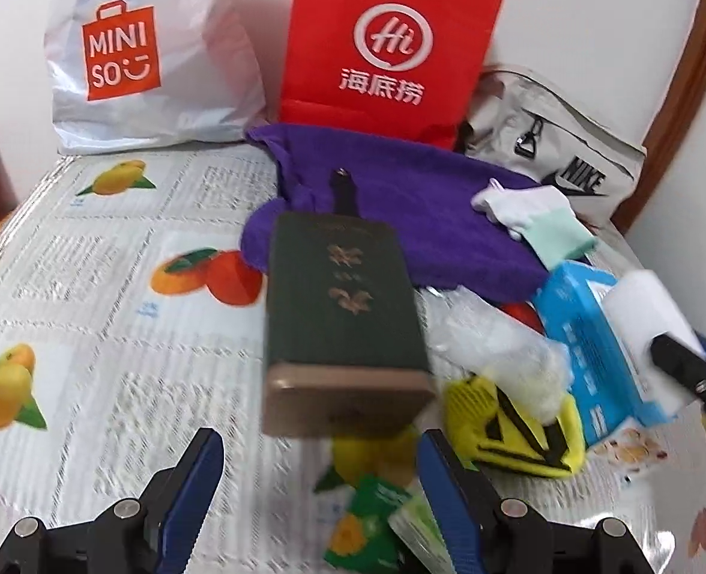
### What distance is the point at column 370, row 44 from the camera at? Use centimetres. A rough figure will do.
35 centimetres

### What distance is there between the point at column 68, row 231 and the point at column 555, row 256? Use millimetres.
476 millimetres

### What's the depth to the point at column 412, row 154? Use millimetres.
419 millimetres

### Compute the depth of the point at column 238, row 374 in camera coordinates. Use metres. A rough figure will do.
0.20 metres

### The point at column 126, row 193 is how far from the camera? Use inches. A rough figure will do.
12 inches

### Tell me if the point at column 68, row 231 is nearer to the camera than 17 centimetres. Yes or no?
no

